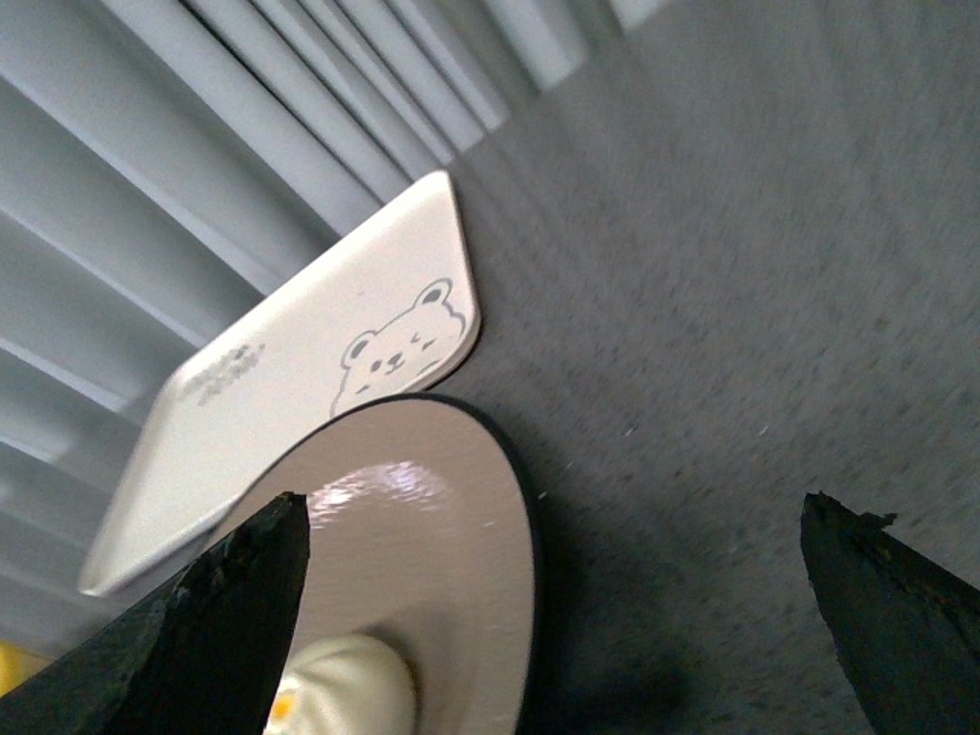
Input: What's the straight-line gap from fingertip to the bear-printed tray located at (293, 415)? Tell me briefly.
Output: Roughly 38.0 centimeters.
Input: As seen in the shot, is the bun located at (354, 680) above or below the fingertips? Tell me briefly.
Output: The bun located at (354, 680) appears below the fingertips in the shot.
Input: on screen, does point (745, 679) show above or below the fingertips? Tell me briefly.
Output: In the 2D image, point (745, 679) is below the fingertips.
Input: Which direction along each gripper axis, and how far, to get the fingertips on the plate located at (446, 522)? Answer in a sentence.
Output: The plate located at (446, 522) is 2.6 centimeters to the left, 10.4 centimeters down and 10.6 centimeters forward.
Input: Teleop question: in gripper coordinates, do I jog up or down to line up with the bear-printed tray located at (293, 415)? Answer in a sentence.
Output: In gripper coordinates, pointing straight at the bear-printed tray located at (293, 415) requires the gripper to move down.
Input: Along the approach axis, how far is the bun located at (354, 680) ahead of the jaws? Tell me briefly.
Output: Estimated 4.3 centimeters.
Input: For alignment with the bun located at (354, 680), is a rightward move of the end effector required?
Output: no
